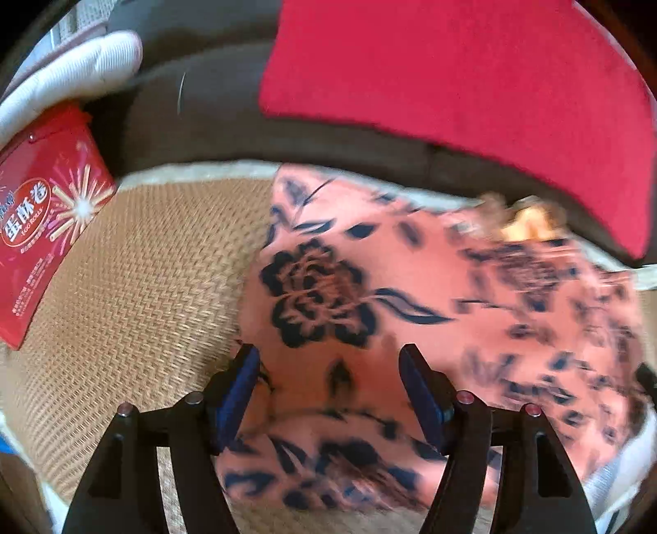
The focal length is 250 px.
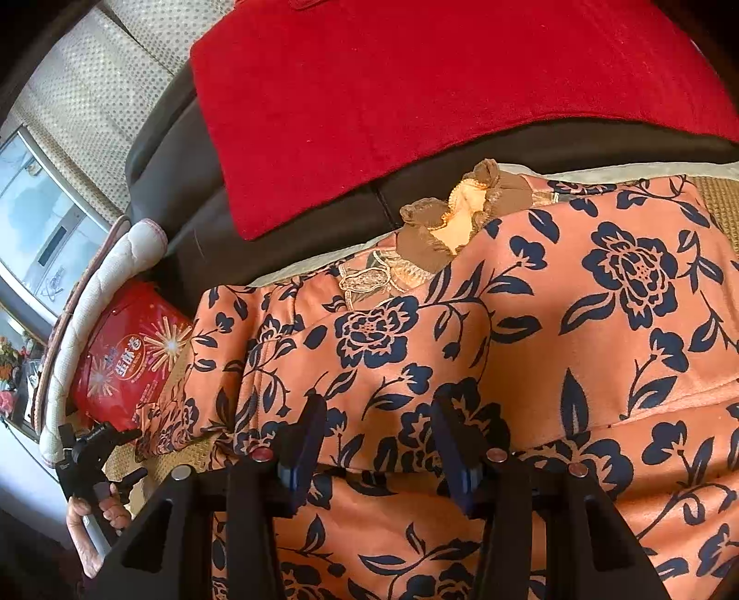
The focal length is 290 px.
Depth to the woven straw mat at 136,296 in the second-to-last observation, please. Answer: ~0.206 m
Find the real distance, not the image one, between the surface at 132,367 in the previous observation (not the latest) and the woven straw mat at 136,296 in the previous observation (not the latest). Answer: ~0.075 m
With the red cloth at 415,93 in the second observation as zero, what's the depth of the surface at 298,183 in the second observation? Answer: ~0.095 m
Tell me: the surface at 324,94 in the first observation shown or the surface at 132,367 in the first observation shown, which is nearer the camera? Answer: the surface at 132,367 in the first observation shown
